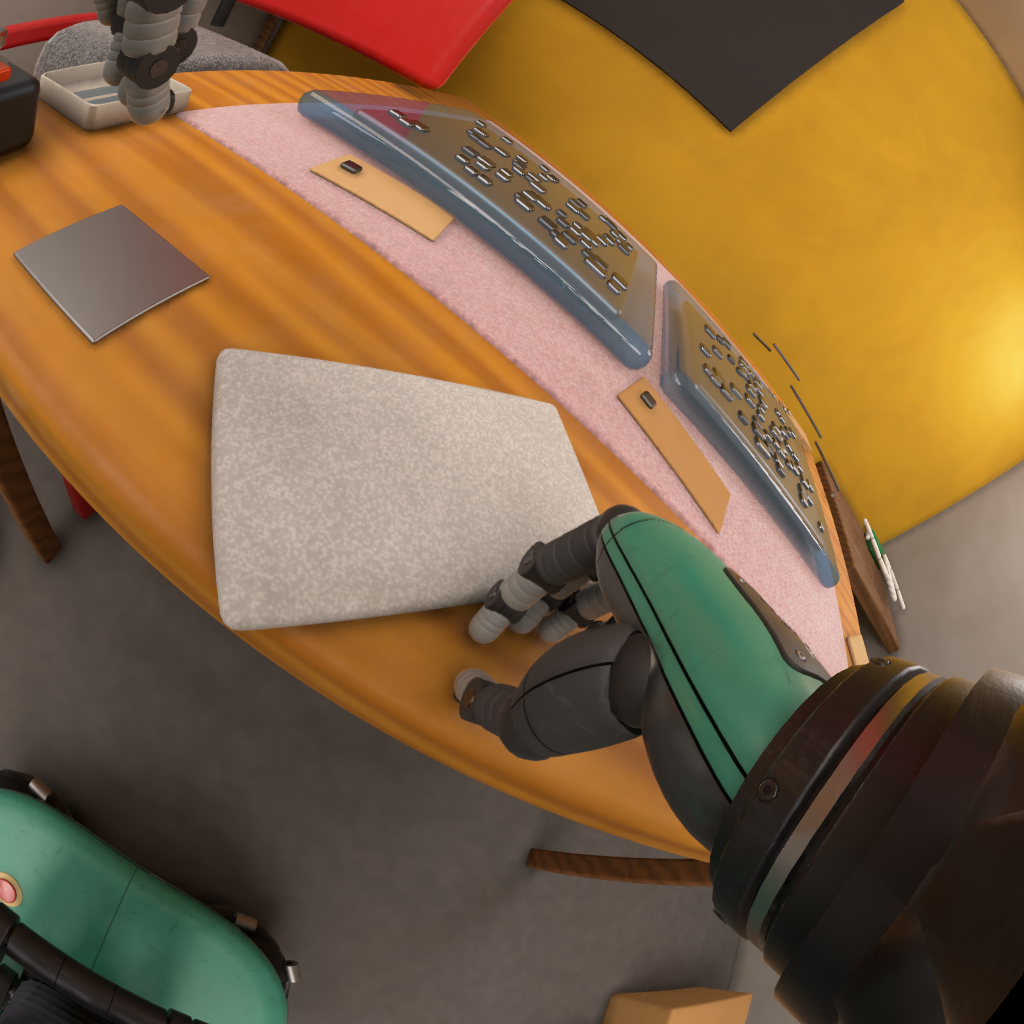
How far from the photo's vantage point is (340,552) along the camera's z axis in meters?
0.17

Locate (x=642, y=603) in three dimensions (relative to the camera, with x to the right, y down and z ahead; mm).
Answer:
(29, 21, 100)

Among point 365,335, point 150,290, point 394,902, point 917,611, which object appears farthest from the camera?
point 917,611

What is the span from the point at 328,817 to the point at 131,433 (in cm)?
84.8

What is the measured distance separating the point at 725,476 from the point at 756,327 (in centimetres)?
126.5

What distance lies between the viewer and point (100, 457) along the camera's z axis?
0.13m

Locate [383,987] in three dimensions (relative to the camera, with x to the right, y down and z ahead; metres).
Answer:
(-0.253, 0.937, 0.541)

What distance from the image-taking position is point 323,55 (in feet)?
3.42

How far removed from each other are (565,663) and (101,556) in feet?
3.15

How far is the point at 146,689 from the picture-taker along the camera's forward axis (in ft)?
1.98

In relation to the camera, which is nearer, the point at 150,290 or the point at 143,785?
the point at 150,290

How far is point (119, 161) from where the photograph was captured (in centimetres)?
17.4

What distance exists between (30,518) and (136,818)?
52.5 centimetres

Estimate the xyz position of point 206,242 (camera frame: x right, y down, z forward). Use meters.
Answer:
(-0.181, -0.160, 0.201)

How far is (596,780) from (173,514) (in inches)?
8.81

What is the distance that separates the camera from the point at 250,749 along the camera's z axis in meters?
0.68

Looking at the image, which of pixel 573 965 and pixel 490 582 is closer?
pixel 490 582

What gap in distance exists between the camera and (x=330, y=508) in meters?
0.17

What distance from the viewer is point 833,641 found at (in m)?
0.53

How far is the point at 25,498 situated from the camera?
16.29 inches

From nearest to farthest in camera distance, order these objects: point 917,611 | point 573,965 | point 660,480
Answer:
1. point 660,480
2. point 573,965
3. point 917,611

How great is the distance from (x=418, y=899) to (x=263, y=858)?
1.068 feet

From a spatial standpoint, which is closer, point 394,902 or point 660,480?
point 660,480
